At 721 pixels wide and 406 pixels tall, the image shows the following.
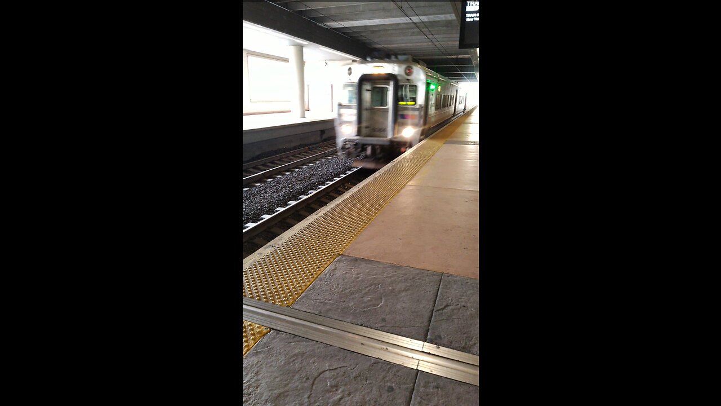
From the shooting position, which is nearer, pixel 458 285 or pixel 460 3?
pixel 458 285

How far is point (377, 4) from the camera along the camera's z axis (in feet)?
38.0

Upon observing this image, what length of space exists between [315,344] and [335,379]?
0.29m

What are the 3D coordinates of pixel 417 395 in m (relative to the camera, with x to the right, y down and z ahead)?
(0.26, 0.87, 1.81)

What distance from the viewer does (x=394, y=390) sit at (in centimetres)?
184

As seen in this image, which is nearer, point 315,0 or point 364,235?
point 364,235

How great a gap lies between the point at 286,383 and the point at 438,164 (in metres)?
6.02

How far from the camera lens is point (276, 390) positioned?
1.84 metres

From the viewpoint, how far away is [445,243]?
3590 mm

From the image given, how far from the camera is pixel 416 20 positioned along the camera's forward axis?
13.6 metres

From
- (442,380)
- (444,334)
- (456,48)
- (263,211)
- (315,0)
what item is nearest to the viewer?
(442,380)

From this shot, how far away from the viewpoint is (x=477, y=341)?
7.05ft

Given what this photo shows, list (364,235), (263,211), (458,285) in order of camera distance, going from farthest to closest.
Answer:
(263,211) > (364,235) > (458,285)

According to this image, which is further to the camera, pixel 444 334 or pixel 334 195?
pixel 334 195

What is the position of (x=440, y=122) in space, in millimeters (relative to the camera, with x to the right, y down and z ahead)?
(2871, -2912, 14391)

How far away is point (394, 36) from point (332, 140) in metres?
5.53

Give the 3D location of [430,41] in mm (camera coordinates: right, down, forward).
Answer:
(3096, -7183, 17781)

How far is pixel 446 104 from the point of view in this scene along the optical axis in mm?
15812

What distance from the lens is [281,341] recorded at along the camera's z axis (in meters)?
2.16

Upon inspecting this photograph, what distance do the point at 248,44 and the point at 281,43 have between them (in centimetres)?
187

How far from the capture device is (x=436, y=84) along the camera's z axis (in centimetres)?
1198

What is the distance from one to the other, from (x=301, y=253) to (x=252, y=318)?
96 cm

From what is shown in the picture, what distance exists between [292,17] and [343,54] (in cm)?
492
